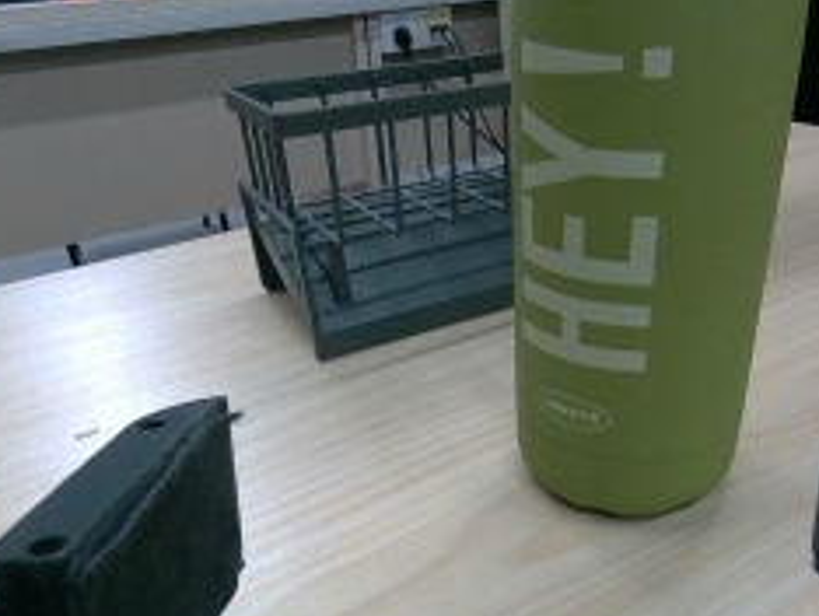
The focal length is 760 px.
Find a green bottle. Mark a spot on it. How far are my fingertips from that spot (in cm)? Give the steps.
Where the fingertips would meet: pixel (533, 432), depth ≈ 11.4 cm
Green bottle: pixel (656, 43), depth ≈ 16.0 cm
Ahead = object depth - fingertip depth = 16.0 - 11.4 = 4.6 cm
Right of the fingertips ≈ 3.0 cm
Down from the fingertips ≈ -7.9 cm
Total distance = √(ahead² + right² + down²) = √(4.6² + 3.0² + (-7.9)²) = 9.6 cm
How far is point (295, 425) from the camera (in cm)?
28.9
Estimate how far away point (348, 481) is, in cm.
25.7
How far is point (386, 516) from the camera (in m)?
0.240
